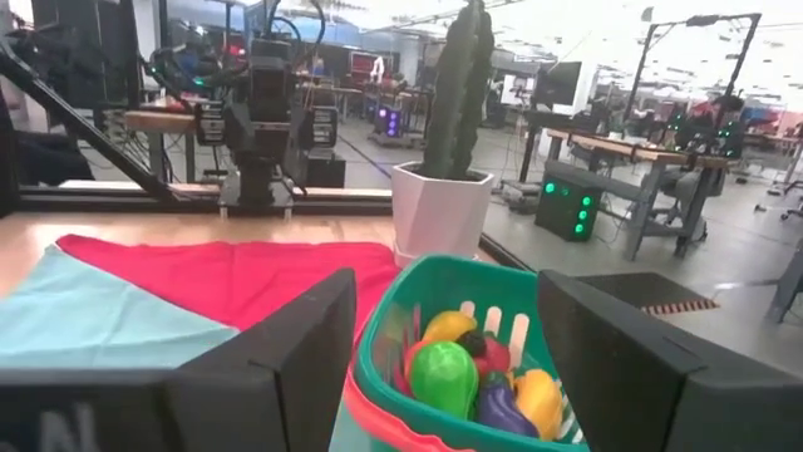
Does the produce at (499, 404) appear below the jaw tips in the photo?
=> Yes.
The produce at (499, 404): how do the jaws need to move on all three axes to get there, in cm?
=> Right by 5.7 cm; down by 15.8 cm; forward by 12.1 cm.
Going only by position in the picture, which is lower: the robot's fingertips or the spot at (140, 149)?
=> The robot's fingertips.
